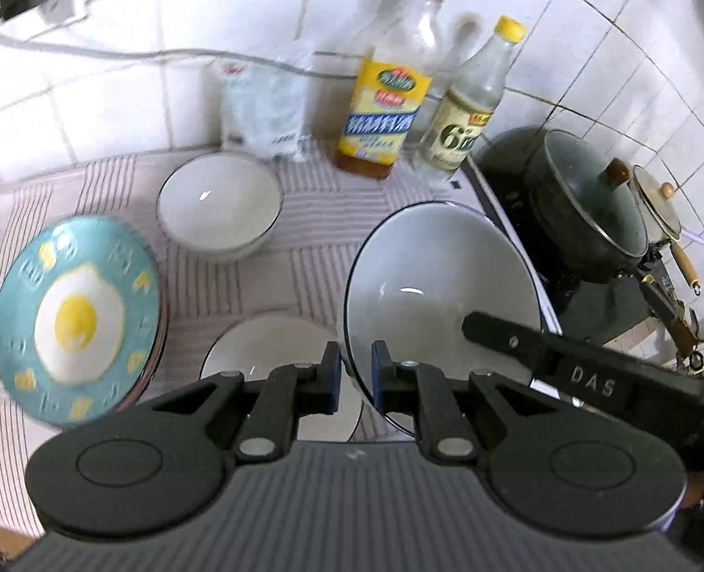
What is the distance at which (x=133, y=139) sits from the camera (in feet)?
1.107

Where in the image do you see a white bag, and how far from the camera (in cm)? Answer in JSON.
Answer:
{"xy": [260, 109], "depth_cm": 31.6}

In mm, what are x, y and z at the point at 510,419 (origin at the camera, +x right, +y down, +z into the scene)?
(36, 31, 67)

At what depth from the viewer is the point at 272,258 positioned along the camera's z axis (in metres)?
0.339

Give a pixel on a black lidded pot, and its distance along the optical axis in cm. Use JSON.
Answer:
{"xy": [585, 204], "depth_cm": 39.2}

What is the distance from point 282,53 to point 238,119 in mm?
87

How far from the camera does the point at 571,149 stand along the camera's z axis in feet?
1.411

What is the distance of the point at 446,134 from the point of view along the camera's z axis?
380mm

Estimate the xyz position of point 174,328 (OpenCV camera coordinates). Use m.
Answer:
(-0.165, 0.041, 0.282)

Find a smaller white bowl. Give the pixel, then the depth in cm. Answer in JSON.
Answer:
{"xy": [219, 204], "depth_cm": 32.7}

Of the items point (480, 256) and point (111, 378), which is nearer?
point (480, 256)

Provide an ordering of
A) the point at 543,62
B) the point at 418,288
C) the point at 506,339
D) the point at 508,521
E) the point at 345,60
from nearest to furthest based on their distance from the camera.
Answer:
the point at 508,521 → the point at 506,339 → the point at 418,288 → the point at 345,60 → the point at 543,62

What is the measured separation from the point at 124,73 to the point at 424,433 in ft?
1.379

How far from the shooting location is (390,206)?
41.2 centimetres

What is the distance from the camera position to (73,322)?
0.232m

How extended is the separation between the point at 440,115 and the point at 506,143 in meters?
0.243

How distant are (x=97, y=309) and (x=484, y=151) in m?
0.623

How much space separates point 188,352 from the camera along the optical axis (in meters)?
0.276

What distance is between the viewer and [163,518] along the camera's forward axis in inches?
1.53

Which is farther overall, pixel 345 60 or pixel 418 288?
pixel 345 60
